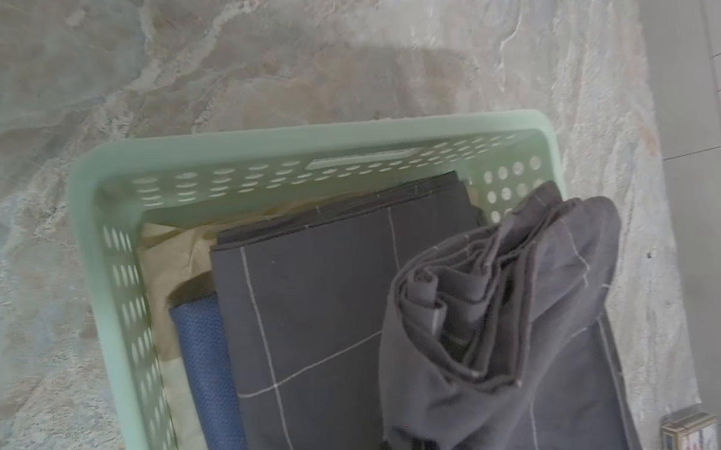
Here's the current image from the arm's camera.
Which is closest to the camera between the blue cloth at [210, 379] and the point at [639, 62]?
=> The blue cloth at [210, 379] is in front.
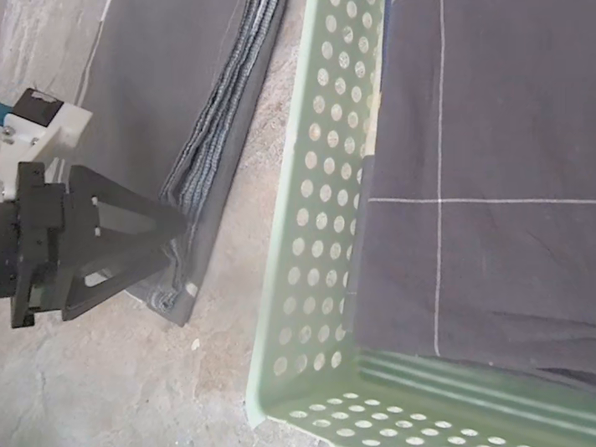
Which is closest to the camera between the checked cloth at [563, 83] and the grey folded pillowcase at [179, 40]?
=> The checked cloth is in front.
